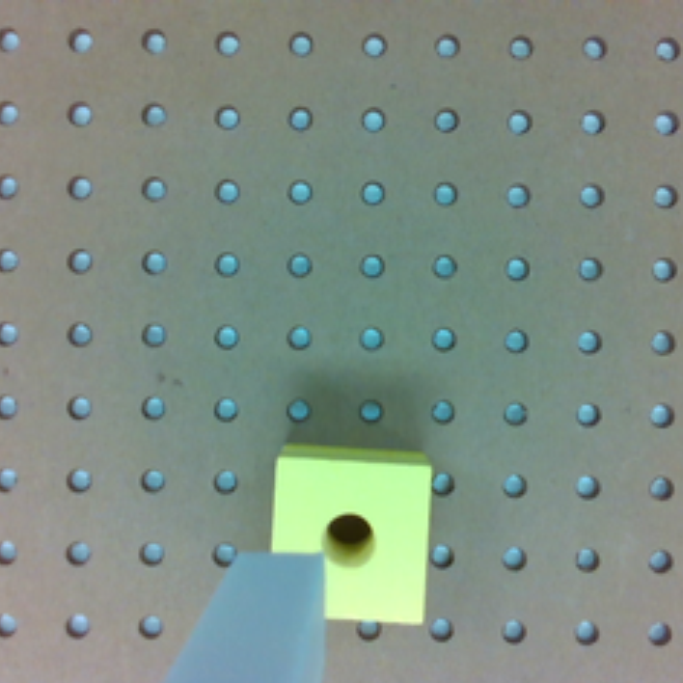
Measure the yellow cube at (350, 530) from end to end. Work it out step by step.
Physical size ≈ 5.3 cm
Edges: (345, 617), (355, 449)
Size in the image = √((355 − 345)² + (617 − 449)²) = 168 px
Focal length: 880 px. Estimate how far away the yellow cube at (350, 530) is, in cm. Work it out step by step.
Distance from the camera = focal length × physical size ÷ size in the image = 880 × 5.3 ÷ 168 = 27.8 cm
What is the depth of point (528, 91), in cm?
30.8
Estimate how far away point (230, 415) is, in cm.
31.1
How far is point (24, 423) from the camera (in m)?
0.309
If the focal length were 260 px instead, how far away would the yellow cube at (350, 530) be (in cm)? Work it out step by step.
Distance from the camera = focal length × physical size ÷ size in the image = 260 × 5.3 ÷ 168 = 8.2 cm
